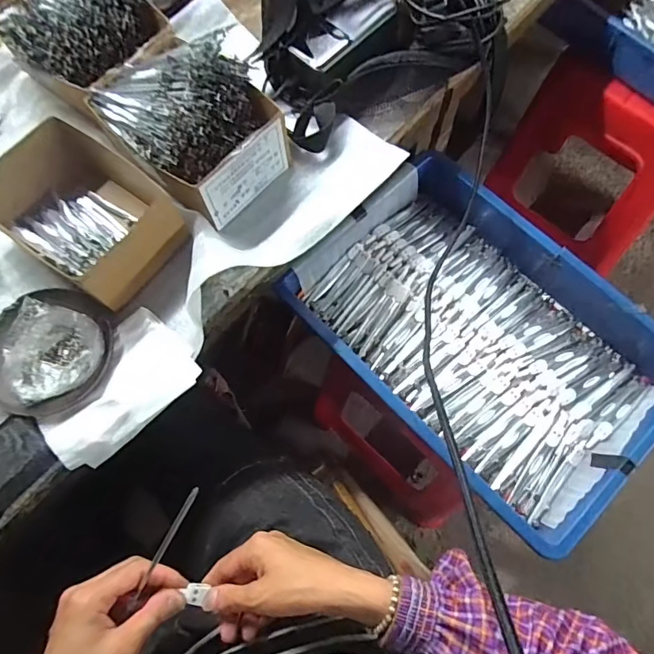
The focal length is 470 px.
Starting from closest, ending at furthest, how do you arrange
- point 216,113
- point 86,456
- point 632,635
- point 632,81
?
1. point 86,456
2. point 216,113
3. point 632,81
4. point 632,635

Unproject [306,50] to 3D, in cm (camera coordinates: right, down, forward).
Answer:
(-2.2, -31.0, 54.8)

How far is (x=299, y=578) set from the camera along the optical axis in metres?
0.35

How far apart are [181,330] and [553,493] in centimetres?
44.3

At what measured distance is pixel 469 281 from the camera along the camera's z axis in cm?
60.3

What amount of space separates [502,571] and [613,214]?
71.6 centimetres

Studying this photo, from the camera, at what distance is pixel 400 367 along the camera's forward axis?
58.6 centimetres

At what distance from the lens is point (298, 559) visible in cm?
36.9

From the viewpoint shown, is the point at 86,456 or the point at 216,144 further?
the point at 216,144

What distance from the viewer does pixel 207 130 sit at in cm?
47.7

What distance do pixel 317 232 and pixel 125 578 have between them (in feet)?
1.14

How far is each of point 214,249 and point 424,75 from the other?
33.6cm

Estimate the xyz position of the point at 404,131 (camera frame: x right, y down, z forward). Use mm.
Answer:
(89, -222, 544)

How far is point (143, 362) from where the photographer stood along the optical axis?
44.5cm

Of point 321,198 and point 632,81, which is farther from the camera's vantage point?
point 632,81

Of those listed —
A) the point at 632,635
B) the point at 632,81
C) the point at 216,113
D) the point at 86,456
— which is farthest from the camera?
the point at 632,635

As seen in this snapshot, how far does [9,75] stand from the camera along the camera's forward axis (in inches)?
22.93

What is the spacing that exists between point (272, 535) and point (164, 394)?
6.23 inches

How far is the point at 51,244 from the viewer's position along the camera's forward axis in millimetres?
471

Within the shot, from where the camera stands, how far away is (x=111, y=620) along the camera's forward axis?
1.159ft

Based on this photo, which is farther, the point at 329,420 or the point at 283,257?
the point at 329,420

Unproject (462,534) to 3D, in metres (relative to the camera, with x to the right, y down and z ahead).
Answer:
(0.275, 0.422, 0.933)

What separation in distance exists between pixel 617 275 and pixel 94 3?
112.9 centimetres
